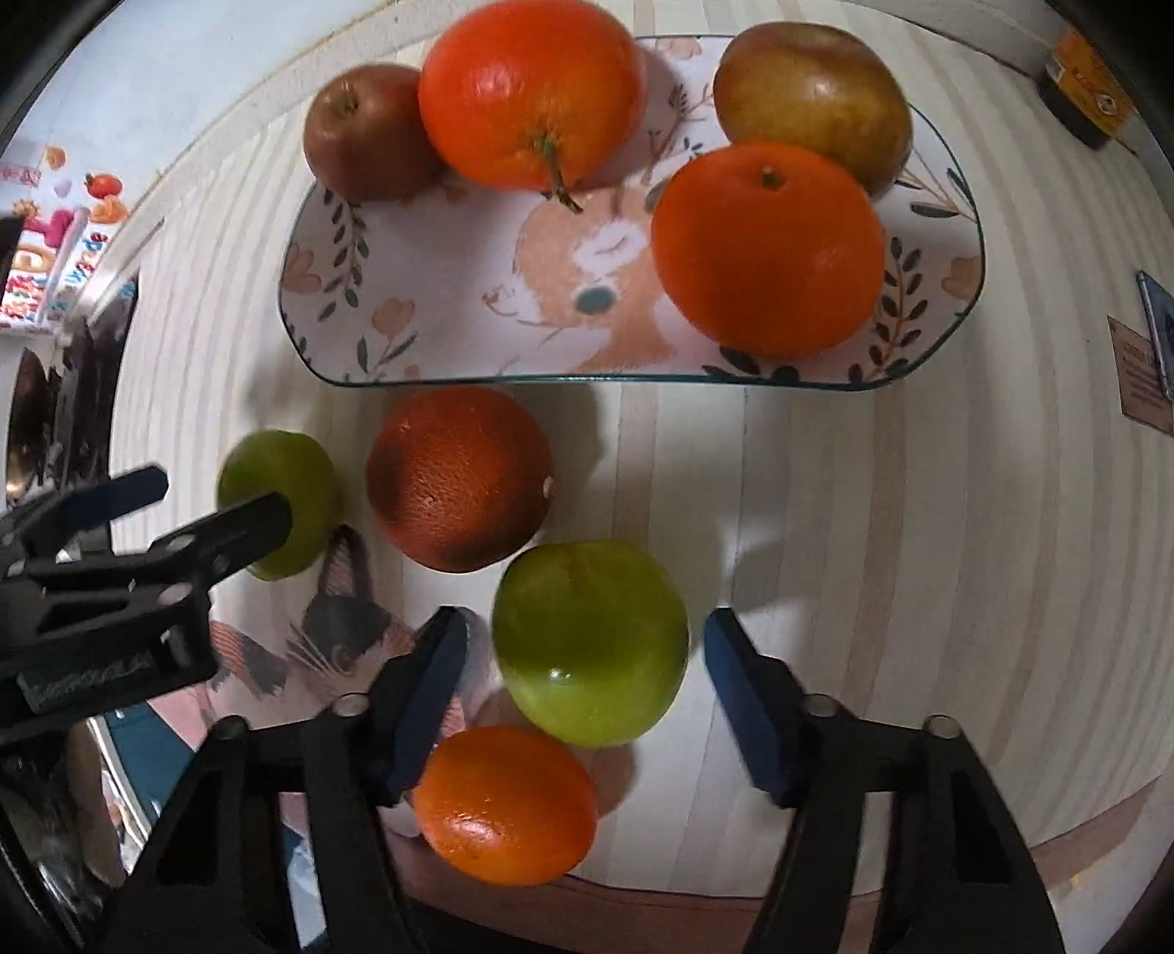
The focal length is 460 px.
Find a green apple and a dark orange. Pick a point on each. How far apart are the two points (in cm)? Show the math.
Green apple: at (588, 621), depth ≈ 10.0 cm
Dark orange: at (519, 130), depth ≈ 9.2 cm
Gap in the image plane ≈ 12.9 cm
Depth gap = 10.0 - 9.2 = 0.8 cm
Total distance = sqrt(gap in the image plane^2 + depth gap^2) = sqrt(12.9^2 + 0.8^2) = 12.9 cm
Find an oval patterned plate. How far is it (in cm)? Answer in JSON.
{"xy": [454, 282], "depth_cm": 15.1}
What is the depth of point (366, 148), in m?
0.110
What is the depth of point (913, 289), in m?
0.102
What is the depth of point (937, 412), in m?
0.115
